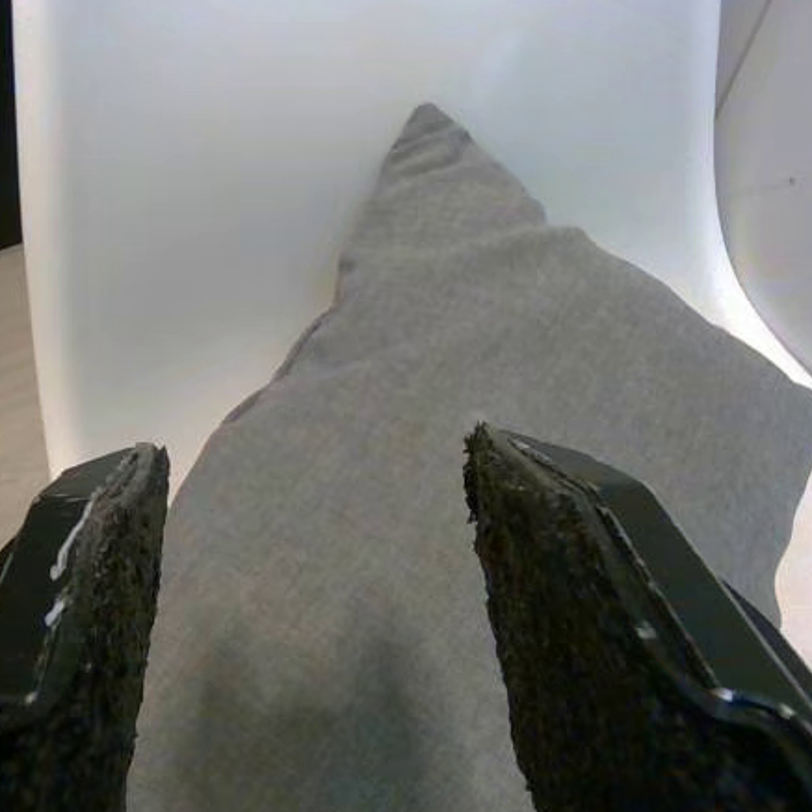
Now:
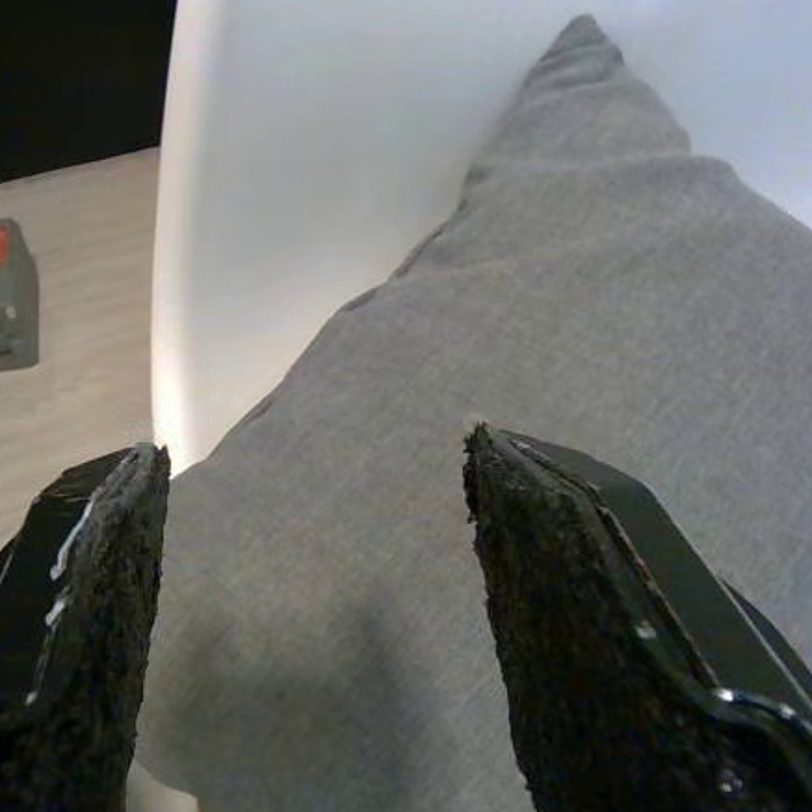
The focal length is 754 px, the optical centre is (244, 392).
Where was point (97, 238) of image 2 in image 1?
[23, 324]
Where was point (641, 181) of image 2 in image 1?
[496, 261]
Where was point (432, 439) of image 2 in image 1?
[310, 560]
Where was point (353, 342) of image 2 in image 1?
[235, 459]
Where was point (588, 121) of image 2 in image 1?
[442, 205]
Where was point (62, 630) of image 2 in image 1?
on the gripper
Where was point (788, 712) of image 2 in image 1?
on the gripper
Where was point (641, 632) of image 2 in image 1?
on the gripper
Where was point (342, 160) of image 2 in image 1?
[214, 267]
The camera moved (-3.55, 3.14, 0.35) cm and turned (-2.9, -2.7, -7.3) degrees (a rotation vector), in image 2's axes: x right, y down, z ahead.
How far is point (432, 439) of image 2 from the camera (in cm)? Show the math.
Match in image 1: (310, 560)
Lens distortion: small
Corrected for the turn = (310, 560) rotated by (2.9, 2.7, 7.3) degrees = (326, 530)
Parallax in x = 326 - 432 = -106 px
Pixels from centre = 326 - 244 = 82 px
Depth = (focal length × move right - pixels from centre × move ahead) / parallax = (754 × (-3.55) - 82 × 0.35) / (-106) = (-2676.7 - 28.7) / (-106) = -2705.4 / (-106) = 25.5 cm
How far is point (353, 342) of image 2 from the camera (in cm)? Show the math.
Match in image 1: (235, 459)
Lens distortion: small
Corrected for the turn = (235, 459) rotated by (2.9, 2.7, 7.3) degrees = (264, 421)
Parallax in x = 264 - 353 = -89 px
Pixels from centre = 264 - 244 = 20 px
Depth = (focal length × move right - pixels from centre × move ahead) / parallax = (754 × (-3.55) - 20 × 0.35) / (-89) = (-2676.7 - 7) / (-89) = -2683.7 / (-89) = 30.2 cm
